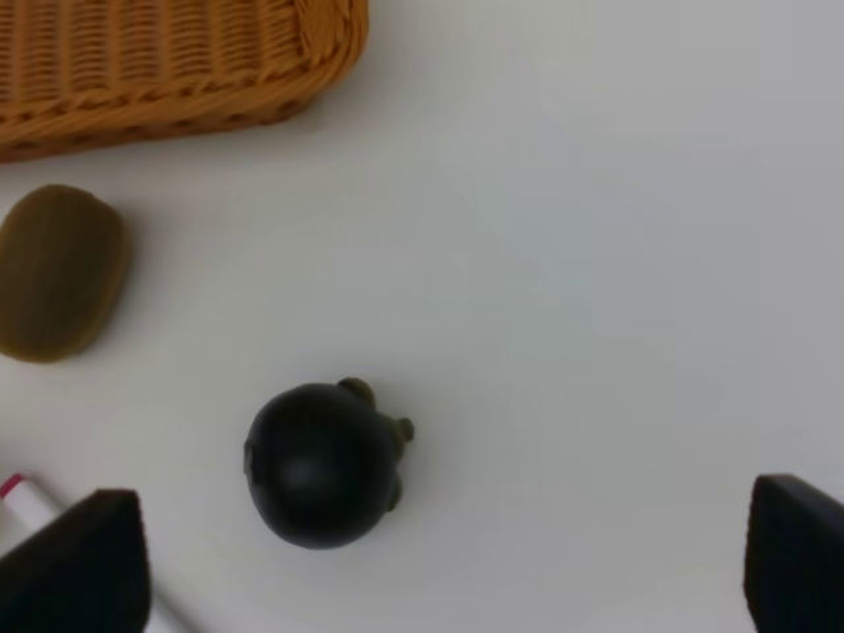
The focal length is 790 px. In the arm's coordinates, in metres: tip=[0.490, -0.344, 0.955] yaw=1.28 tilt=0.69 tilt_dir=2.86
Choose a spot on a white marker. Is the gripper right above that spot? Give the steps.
White marker: at (24, 500)
Spot straight below the gripper: (438, 555)
Offset right in the picture ≈ -0.172 m
Offset up in the picture ≈ 0.025 m
Picture right, in the arm's axes = (cos(yaw), sin(yaw)) = (cos(1.28), sin(1.28)) = (0.287, 0.958)
Picture up, in the arm's axes = (-sin(yaw), cos(yaw)) = (-0.958, 0.287)
Move = offset right × picture right + offset up × picture up = -0.172 × (0.287, 0.958) + 0.025 × (-0.958, 0.287) = (-0.073, -0.158) m
Target = tip + move = (0.490, -0.344) + (-0.073, -0.158) = (0.417, -0.502) m
Length of the move = √((-0.073)² + (-0.158)²) = 0.174 m
Lined up (within 0.02 m)? 0.174 ≥ 0.02, so no
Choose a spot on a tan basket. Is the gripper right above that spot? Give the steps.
Tan basket: at (98, 73)
Spot straight below the gripper: (438, 555)
Offset right in the picture ≈ -0.164 m
Offset up in the picture ≈ 0.232 m
Picture right, in the arm's axes = (cos(yaw), sin(yaw)) = (cos(1.28), sin(1.28)) = (0.287, 0.958)
Picture up, in the arm's axes = (-sin(yaw), cos(yaw)) = (-0.958, 0.287)
Move = offset right × picture right + offset up × picture up = -0.164 × (0.287, 0.958) + 0.232 × (-0.958, 0.287) = (-0.269, -0.091) m
Target = tip + move = (0.490, -0.344) + (-0.269, -0.091) = (0.221, -0.435) m
Length of the move = √((-0.269)² + (-0.091)²) = 0.284 m
Lined up (within 0.02 m)? 0.284 ≥ 0.02, so no
